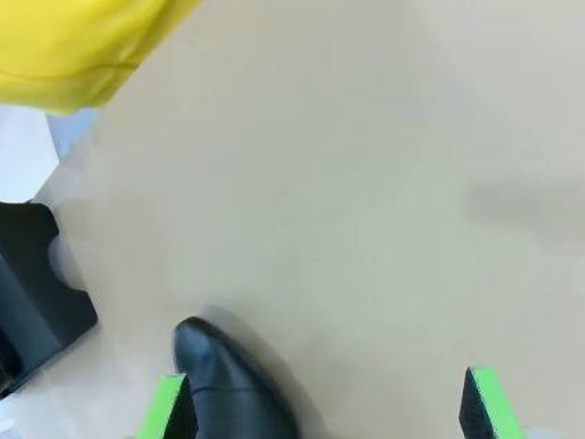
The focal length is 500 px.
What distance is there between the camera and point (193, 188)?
17.18 inches

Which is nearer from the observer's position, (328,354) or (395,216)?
(395,216)

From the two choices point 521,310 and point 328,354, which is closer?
point 521,310

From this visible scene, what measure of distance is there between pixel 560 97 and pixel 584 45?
0.036 meters

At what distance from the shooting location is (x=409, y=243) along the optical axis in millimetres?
332

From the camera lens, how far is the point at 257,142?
15.40 inches

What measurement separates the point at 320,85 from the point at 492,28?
0.421 feet

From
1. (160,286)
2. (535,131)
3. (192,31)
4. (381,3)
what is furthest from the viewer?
(160,286)

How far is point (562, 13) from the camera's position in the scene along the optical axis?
253mm

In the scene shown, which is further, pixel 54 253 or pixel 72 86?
pixel 54 253

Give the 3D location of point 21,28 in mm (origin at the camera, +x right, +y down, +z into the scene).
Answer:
(-266, -187, 420)

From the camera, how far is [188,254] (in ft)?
1.487

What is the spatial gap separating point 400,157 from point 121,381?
0.425 metres

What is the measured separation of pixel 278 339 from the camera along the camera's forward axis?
0.408 m

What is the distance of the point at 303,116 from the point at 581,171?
19.7 cm

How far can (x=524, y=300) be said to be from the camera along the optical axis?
0.292 metres

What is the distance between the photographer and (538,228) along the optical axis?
0.924 ft

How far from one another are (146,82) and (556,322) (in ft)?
1.313

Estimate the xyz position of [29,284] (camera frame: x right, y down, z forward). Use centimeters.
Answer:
(-29.6, 7.0, 51.1)

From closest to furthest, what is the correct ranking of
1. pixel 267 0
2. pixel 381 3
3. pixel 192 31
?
pixel 381 3
pixel 267 0
pixel 192 31

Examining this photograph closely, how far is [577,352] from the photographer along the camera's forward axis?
0.275 meters

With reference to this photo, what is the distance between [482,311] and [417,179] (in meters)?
0.097

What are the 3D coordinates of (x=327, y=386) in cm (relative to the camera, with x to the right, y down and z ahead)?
(2.7, 13.4, 38.8)
